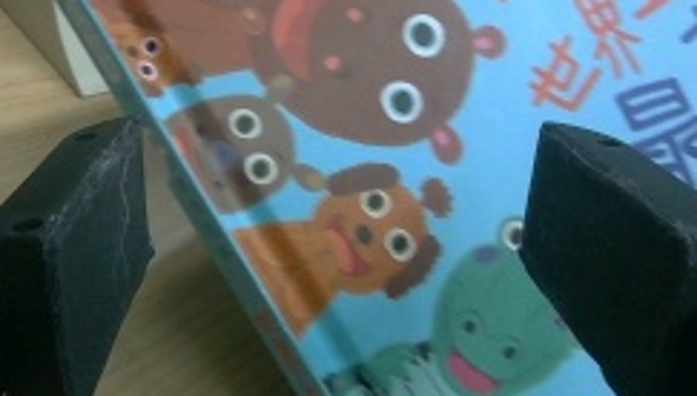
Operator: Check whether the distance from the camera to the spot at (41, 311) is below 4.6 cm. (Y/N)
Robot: N
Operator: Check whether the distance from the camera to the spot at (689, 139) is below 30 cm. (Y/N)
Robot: Y
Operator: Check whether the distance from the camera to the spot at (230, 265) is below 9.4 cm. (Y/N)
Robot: N
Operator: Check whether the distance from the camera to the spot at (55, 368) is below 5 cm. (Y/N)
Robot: N
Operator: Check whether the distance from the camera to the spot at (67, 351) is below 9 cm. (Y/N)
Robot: Y
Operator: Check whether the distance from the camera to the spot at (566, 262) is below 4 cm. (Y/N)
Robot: N
